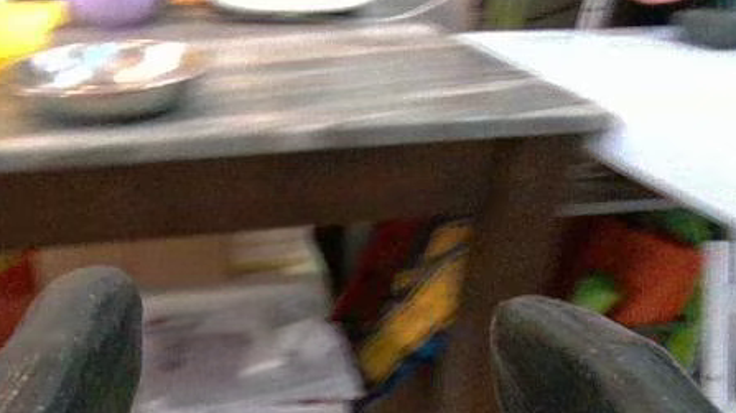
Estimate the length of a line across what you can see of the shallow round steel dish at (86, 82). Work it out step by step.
Real size ≈ 15.4 cm
Opposite edges: (9, 87), (200, 75)
Size in pixels = √((200 − 9)² + (87 − 75)²) = 191 px
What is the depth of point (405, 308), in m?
0.99
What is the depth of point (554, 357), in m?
0.09
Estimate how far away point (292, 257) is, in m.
1.12
